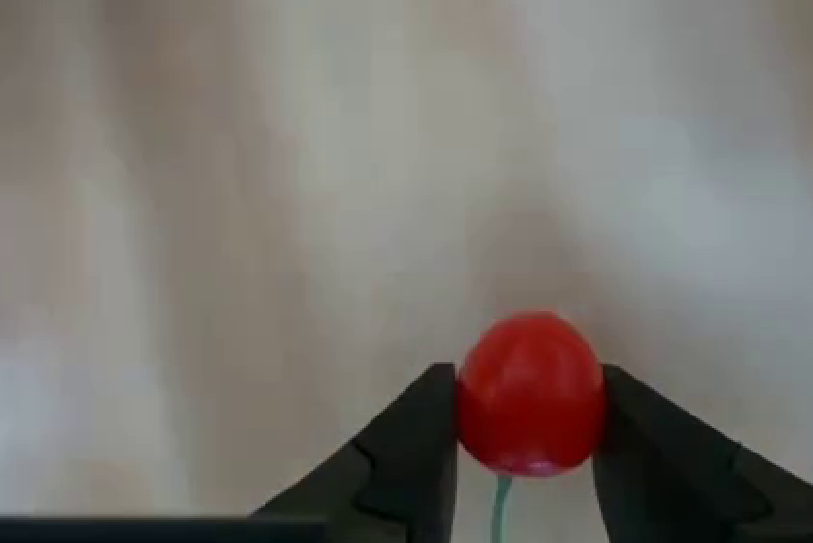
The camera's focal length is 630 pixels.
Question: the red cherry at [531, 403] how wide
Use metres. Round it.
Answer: 0.02 metres, roughly.

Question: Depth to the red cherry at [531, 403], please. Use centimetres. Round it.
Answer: It's roughly 9 centimetres from the lens.

